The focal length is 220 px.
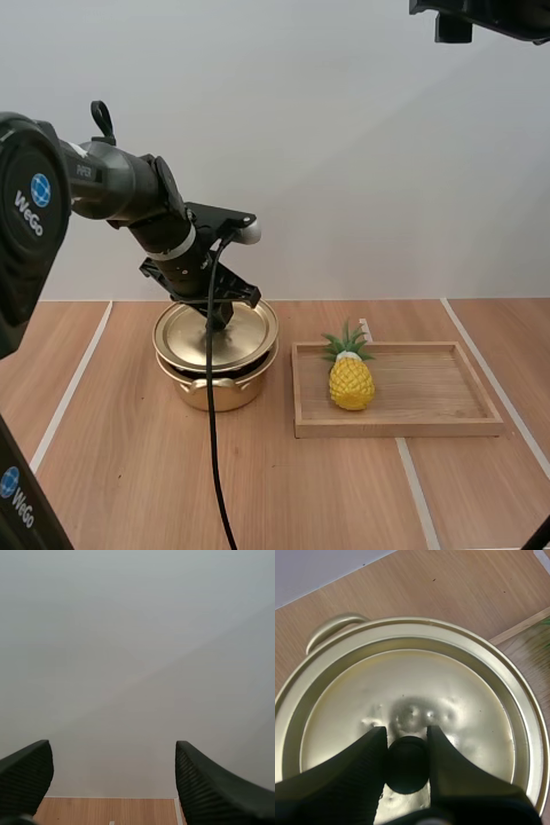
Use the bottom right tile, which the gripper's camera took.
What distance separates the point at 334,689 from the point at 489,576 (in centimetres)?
21.4

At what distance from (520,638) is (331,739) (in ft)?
0.663

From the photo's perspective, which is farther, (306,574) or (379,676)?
(306,574)

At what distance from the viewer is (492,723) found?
148mm

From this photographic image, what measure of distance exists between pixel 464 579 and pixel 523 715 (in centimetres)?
18.0

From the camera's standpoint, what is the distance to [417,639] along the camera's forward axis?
0.485 feet

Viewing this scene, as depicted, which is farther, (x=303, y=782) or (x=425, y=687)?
(x=425, y=687)

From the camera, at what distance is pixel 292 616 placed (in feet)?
0.823

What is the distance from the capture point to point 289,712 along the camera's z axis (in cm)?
14.4

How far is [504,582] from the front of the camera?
0.246 metres

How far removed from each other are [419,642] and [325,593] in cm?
16.3

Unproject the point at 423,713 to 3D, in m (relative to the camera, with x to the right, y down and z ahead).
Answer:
(0.007, 0.017, 0.148)

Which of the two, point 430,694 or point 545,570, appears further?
point 545,570

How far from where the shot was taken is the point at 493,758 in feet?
0.478

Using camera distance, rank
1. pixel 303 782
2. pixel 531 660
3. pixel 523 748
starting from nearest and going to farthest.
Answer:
1. pixel 303 782
2. pixel 523 748
3. pixel 531 660

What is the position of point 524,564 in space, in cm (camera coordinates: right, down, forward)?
(13.1, -14.5, 24.8)

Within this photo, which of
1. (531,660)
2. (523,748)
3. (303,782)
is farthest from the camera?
(531,660)

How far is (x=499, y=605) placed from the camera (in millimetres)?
242

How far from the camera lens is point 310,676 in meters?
0.146

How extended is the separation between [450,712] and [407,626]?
0.064m

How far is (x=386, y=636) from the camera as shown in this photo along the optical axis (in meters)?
0.148

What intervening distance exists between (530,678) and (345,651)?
0.592 ft

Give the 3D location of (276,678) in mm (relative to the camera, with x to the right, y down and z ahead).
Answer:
(-139, -10, 241)
